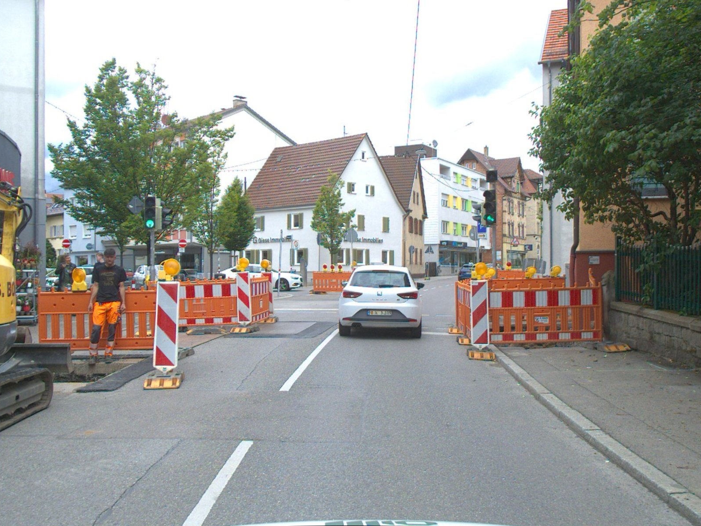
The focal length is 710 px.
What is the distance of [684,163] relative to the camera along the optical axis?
969cm

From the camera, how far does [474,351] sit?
1190 centimetres

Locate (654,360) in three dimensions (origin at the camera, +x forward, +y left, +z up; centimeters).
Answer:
(1064, -455, -140)

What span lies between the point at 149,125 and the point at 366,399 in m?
18.5

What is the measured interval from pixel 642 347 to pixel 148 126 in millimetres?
17472

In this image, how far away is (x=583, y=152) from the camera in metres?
10.1

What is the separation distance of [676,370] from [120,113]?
20.2 metres

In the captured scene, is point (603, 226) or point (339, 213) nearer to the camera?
point (603, 226)

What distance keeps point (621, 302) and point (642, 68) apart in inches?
208

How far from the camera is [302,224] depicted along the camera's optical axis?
51935 mm

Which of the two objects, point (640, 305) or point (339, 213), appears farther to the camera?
point (339, 213)

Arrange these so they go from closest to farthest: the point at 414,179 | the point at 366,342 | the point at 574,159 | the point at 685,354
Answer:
the point at 685,354 → the point at 574,159 → the point at 366,342 → the point at 414,179

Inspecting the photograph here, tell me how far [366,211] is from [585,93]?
44.0 meters

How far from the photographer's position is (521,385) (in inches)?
364

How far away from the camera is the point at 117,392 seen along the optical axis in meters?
8.54

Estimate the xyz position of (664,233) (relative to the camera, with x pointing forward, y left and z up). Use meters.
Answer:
(12.46, -5.52, 0.49)

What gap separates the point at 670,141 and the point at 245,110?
53.1m

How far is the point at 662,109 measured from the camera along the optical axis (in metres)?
9.06

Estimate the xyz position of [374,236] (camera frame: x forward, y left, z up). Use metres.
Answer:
(55.32, -1.90, 1.93)

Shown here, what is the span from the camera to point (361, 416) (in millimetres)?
7215

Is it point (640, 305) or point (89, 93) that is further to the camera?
point (89, 93)

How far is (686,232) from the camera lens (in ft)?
38.1

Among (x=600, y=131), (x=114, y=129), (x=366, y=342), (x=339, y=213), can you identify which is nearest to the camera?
(x=600, y=131)
